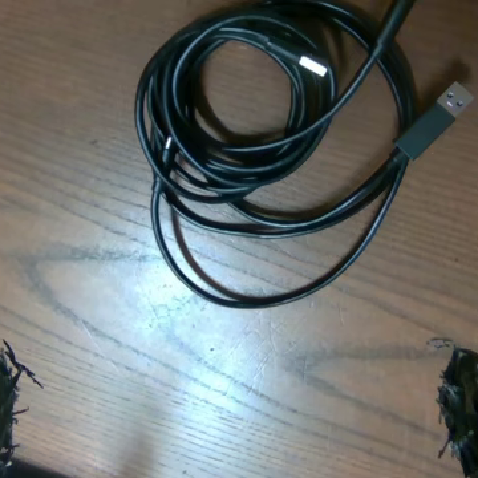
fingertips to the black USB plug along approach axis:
14.2 cm.
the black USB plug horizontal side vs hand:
Right.
